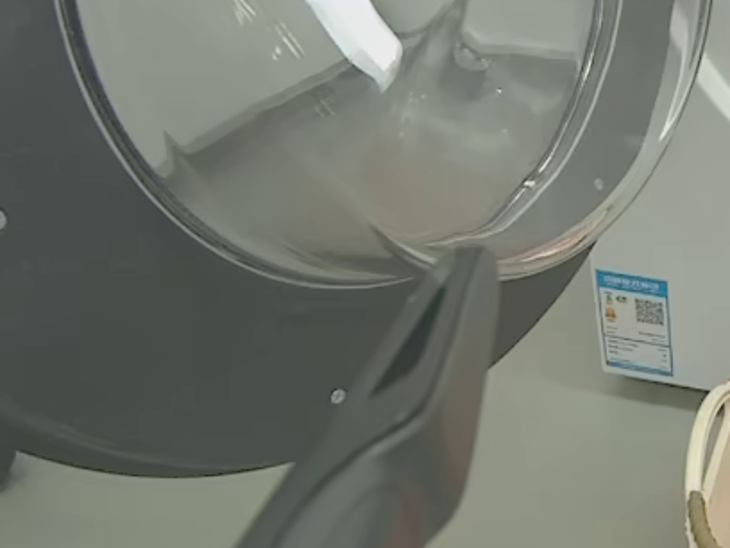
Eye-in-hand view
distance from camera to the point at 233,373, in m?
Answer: 0.369
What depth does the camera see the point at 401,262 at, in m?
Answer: 0.393
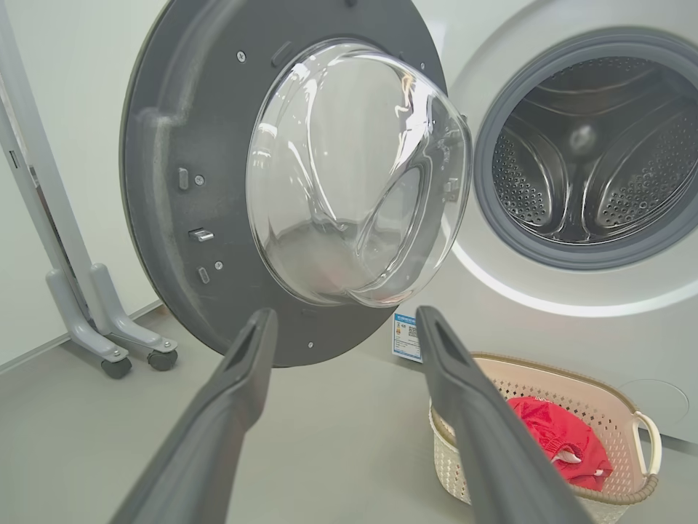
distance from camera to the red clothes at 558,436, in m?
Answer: 0.514
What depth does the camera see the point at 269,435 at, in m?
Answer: 0.635
